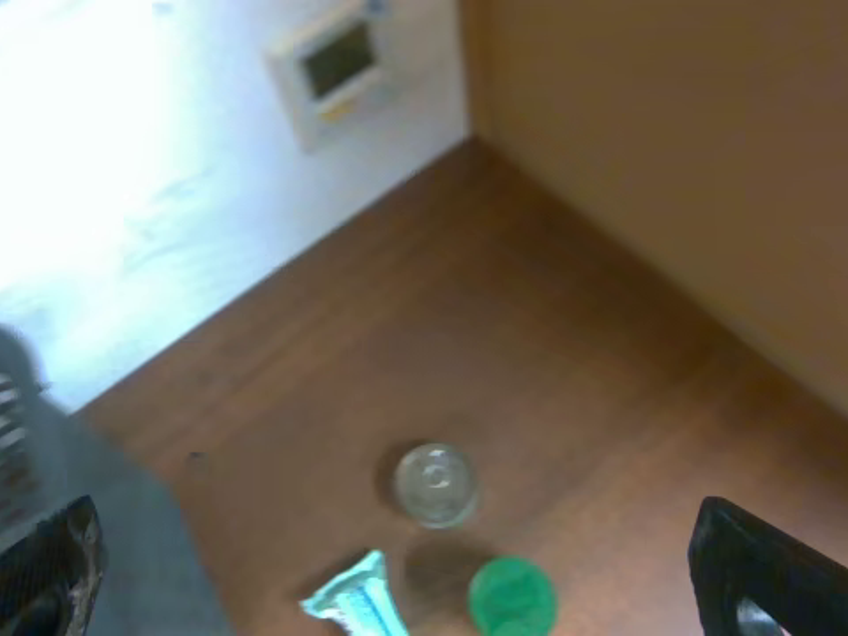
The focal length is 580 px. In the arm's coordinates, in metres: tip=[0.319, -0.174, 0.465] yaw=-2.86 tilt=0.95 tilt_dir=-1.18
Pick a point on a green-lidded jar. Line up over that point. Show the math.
Green-lidded jar: at (514, 603)
Going straight down, the gripper lands at: (478, 614)
Gap right in the picture: about 0.028 m
Gap up in the picture: about 0.007 m
Picture right, in the arm's axes = (cos(yaw), sin(yaw)) = (cos(-2.86), sin(-2.86)) = (-0.961, -0.278)
Picture up, in the arm's axes = (-sin(yaw), cos(yaw)) = (0.278, -0.961)
Move = gap right * picture right + gap up * picture up = 0.028 * (-0.961, -0.278) + 0.007 * (0.278, -0.961) = (-0.025, -0.015) m
Target = tip + move = (0.319, -0.174) + (-0.025, -0.015) = (0.294, -0.189) m
Distance to move = sqrt((-0.025)^2 + (-0.015)^2) = 0.029 m
Lined up to begin with (within 0.02 m)? 0.029 >= 0.02, so no
